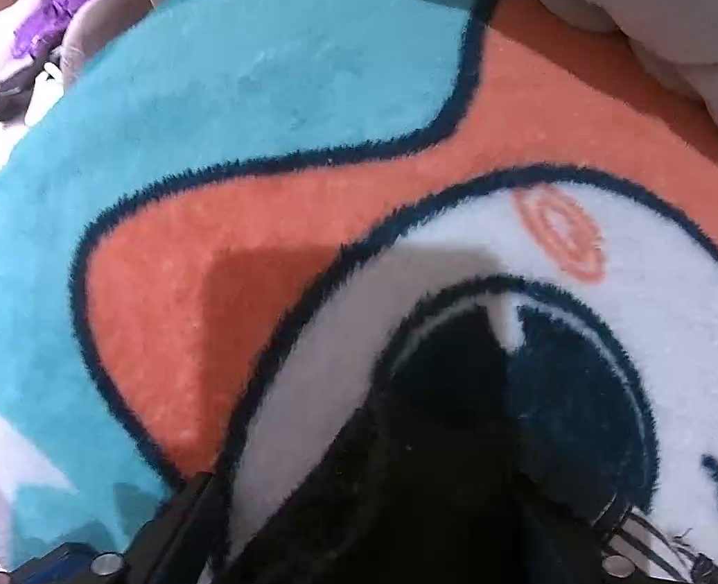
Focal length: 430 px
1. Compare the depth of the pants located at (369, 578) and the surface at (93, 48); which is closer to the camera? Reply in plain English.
The pants located at (369, 578) is nearer.
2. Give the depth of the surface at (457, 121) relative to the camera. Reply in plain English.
13.4 centimeters.
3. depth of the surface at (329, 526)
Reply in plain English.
It's roughly 9.5 centimeters from the lens.
